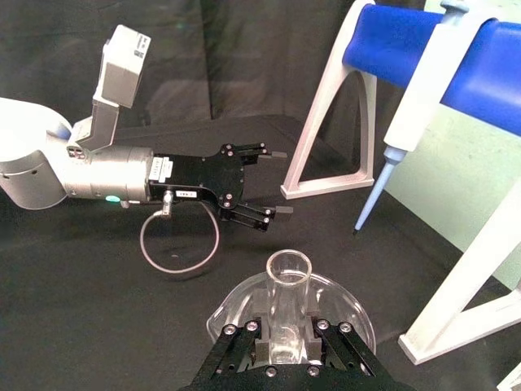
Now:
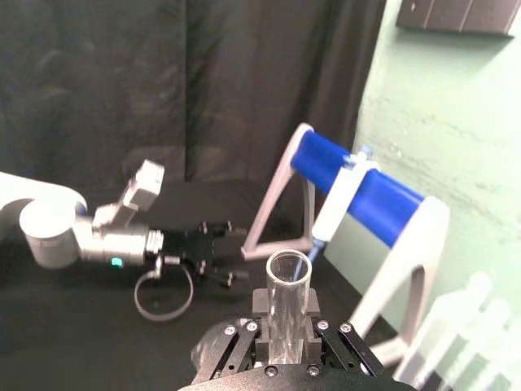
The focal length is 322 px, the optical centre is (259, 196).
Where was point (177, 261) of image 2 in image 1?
[193, 195]
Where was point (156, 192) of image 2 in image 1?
[137, 71]
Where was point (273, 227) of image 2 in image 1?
[319, 162]
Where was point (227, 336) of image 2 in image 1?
on the gripper
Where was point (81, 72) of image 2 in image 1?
out of view
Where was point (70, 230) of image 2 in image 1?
[39, 154]
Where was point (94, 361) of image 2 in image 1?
[92, 327]
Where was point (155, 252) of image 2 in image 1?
[162, 182]
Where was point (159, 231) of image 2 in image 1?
[167, 158]
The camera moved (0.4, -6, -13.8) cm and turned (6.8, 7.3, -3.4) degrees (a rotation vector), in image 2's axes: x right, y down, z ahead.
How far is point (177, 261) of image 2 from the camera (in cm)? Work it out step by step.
Match in image 1: (193, 195)
Lens distortion: small
With the camera's turn undone = (193, 195) rotated by (-6.8, -7.3, 3.4) degrees = (147, 229)
Shift in y = 229 − 261 = -32 px
Pixels from centre = 229 − 196 = 33 px
Depth = (focal length × move down − pixels from centre × move ahead) / shift = (322 × (-6) − 33 × (-13.8)) / (-32) = (-1932 − (-455.4)) / (-32) = -1476.6 / (-32) = 46.1 cm
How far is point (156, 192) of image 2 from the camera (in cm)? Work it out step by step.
Match in image 1: (137, 71)
Lens distortion: small
With the camera's turn undone = (137, 71) rotated by (-6.8, -7.3, 3.4) degrees = (100, 99)
Shift in y = 99 − 192 = -93 px
Pixels from centre = 99 − 196 = -97 px
Depth = (focal length × move down − pixels from centre × move ahead) / shift = (322 × (-6) − (-97) × (-13.8)) / (-93) = (-1932 − 1338.6) / (-93) = -3270.6 / (-93) = 35.2 cm
